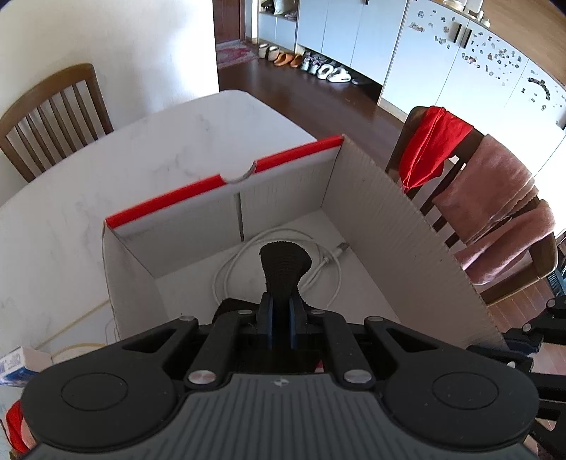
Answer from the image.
Tell me the distance from the viewpoint to the worktop at [106, 184].

31.0 cm or so.

Along the viewing direction, how far away is point [273, 156]?

The depth is 19.6 cm.

I'm wondering how far the worktop at [106, 184] is from the white cabinets at [471, 81].

I'd say 180.1 cm.

What's the z-distance of the white cabinets at [471, 81] from the camera?

Around 107.8 cm.

Say whether point [394, 136] is located less than 100 cm from the camera that shot this. Yes or no?

No.

How big is the depth gap between point [464, 260] and point [136, 129]?

Estimated 11.2 cm.

